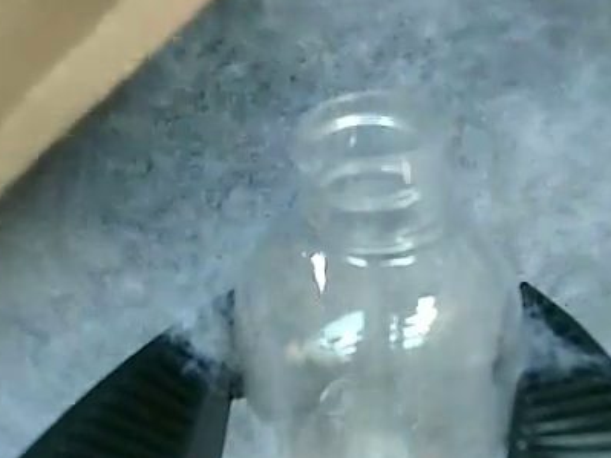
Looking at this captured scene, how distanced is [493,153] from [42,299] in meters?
0.099

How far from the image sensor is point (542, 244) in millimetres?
139

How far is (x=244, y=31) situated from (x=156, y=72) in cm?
1.7

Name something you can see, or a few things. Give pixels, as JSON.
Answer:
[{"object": "clear plastic bottle", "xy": [369, 440]}, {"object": "cardboard box", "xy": [20, 101]}]

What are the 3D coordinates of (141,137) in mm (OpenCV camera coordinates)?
(-30, -17, 126)

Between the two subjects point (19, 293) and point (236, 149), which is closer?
point (236, 149)

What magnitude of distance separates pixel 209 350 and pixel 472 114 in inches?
2.40

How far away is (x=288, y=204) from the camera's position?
134 mm

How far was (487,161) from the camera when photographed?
0.128 metres

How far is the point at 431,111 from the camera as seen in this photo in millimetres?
121

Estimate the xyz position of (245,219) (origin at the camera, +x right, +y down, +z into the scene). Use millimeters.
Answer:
(-12, -2, 137)

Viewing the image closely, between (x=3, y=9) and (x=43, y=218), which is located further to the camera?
(x=43, y=218)

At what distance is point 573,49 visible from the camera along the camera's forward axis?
11.5cm

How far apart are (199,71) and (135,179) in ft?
0.087

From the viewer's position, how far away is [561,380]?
0.099 m

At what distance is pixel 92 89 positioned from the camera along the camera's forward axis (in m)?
0.075

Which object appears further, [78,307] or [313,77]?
[78,307]

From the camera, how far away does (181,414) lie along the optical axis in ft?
0.325
